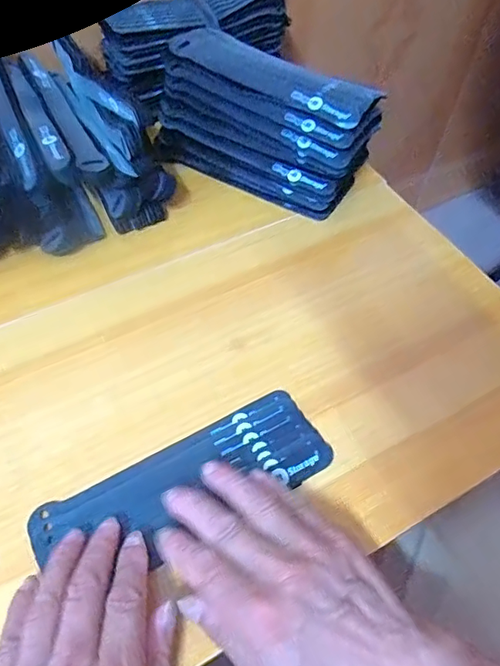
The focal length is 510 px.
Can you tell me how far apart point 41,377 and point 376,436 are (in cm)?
26.6

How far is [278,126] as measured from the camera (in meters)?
0.477

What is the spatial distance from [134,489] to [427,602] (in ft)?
0.723

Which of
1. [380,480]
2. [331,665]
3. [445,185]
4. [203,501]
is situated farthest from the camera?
[445,185]

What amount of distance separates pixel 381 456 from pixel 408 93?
106.7 cm

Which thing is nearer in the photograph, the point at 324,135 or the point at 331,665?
the point at 331,665

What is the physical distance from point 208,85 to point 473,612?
48.9cm

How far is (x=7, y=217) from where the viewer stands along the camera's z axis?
450 mm

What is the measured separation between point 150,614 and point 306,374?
8.00 inches

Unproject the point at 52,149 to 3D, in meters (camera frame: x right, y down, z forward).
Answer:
(-0.171, -0.160, 0.446)

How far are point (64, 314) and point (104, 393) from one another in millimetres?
83

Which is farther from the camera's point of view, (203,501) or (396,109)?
(396,109)

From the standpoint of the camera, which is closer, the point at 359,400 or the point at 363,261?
the point at 359,400

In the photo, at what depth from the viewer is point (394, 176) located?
139.7cm

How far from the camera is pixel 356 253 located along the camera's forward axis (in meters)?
0.488

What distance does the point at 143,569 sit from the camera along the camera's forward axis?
30.0cm

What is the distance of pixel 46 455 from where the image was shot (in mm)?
375

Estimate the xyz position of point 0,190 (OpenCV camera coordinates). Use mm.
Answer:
(-214, -123, 441)

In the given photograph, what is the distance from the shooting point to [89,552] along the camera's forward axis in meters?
0.303

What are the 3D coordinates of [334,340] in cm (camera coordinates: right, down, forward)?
(7.0, 0.6, 42.8)

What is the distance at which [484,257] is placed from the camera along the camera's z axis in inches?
53.37

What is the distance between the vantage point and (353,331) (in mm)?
434

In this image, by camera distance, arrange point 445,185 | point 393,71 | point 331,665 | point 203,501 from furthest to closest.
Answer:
1. point 445,185
2. point 393,71
3. point 203,501
4. point 331,665
